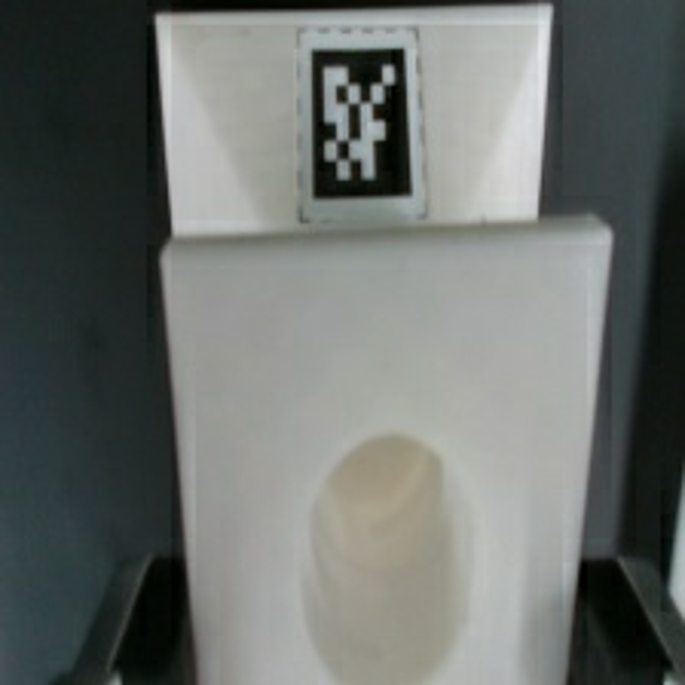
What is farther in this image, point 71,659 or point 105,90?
point 71,659

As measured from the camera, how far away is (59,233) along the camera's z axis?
0.390 feet

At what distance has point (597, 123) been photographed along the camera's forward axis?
12.4cm

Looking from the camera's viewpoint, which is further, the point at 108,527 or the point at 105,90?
the point at 108,527

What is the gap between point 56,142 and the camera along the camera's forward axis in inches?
4.52

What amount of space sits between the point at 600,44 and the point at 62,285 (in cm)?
13.8

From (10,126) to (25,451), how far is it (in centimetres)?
4.8

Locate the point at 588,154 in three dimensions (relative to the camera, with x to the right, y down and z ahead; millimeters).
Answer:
(62, -27, 125)

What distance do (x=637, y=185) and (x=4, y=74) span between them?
15.7 cm

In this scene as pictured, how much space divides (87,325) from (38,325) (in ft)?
0.04

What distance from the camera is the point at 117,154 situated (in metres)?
0.12

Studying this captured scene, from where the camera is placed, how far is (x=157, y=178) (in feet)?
0.39

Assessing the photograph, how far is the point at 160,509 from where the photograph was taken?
0.444 feet

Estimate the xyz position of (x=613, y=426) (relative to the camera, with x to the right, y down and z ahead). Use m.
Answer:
(0.077, 0.015, 0.141)

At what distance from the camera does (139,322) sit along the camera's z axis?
12.5 cm

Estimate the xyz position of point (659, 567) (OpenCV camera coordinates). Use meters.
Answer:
(0.098, 0.041, 0.152)

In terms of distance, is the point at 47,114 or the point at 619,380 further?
the point at 619,380

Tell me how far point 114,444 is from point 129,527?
1.5cm

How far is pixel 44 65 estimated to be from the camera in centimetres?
11.1

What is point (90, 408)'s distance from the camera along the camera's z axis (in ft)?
0.42
